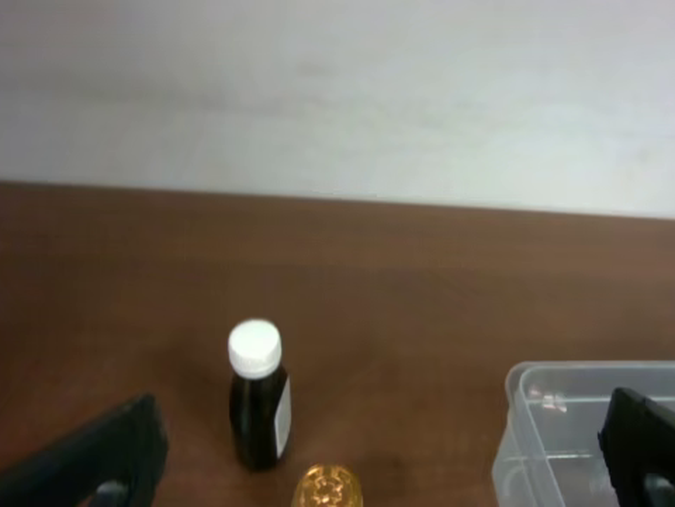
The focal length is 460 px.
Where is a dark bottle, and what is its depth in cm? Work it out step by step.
Pixel: (260, 385)
Endpoints: (230, 395), (288, 394)
Apparent size = √((288 − 230)² + (395 − 394)²) = 58 px
True size ≈ 3.5 cm
Distance = focal length × true size ÷ apparent size = 460 × 3.5 ÷ 58 = 27.8 cm
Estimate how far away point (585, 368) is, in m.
0.291
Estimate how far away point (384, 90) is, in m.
0.544
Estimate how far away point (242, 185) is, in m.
0.604
